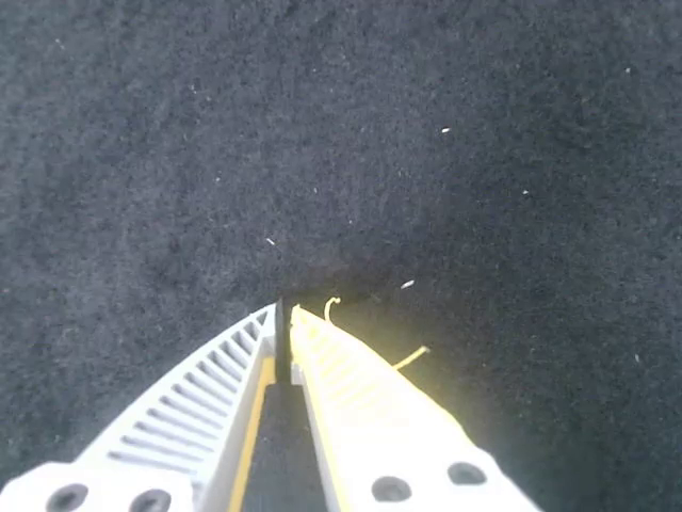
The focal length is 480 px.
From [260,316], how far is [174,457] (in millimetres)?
43

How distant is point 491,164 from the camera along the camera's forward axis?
13.9 cm

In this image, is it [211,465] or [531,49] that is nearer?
[211,465]

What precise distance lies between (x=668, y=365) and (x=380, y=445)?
0.102 meters

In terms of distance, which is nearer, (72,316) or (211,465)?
(211,465)

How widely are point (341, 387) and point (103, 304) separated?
7.5cm

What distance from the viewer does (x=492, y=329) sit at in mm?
135

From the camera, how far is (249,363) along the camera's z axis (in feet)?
0.344

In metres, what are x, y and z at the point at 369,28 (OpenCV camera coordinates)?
(0.012, -0.064, 0.141)

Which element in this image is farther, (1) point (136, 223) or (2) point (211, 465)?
(1) point (136, 223)

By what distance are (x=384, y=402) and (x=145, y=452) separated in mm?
43

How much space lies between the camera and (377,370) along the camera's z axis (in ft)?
0.330

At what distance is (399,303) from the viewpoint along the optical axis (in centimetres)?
13.5

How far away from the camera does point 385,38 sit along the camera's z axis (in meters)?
0.141

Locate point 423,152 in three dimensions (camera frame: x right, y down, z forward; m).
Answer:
(0.027, -0.028, 0.139)

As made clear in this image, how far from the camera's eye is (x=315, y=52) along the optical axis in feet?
0.460

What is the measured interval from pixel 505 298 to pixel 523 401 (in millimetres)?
29

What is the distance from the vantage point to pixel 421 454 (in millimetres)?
79

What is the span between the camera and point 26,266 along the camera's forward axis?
0.439ft

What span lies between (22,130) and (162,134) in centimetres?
3.9

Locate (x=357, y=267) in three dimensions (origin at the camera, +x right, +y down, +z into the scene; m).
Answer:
(0.008, 0.005, 0.136)
